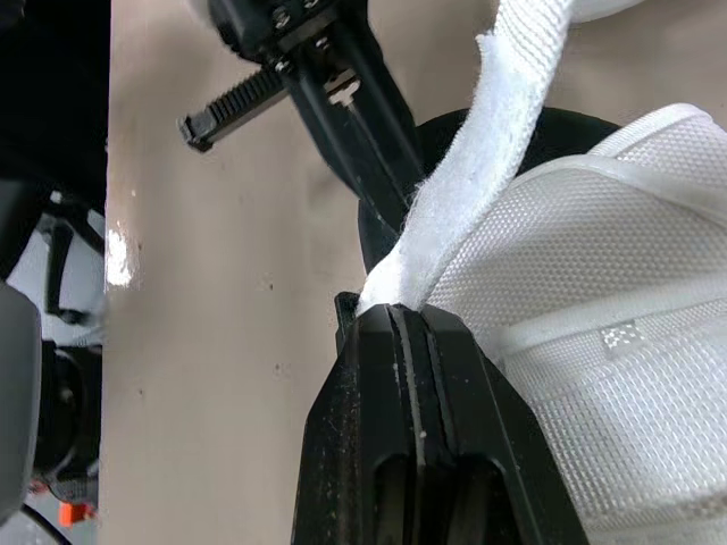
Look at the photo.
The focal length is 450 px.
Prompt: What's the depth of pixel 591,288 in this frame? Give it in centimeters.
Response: approximately 10.8 centimeters

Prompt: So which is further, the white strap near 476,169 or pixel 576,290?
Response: pixel 576,290

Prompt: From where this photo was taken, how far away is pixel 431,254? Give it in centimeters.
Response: approximately 8.5 centimeters

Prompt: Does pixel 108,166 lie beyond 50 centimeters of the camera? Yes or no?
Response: no

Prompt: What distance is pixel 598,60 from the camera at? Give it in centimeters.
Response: approximately 15.9 centimeters

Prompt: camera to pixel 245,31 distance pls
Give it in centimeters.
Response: approximately 12.1 centimeters

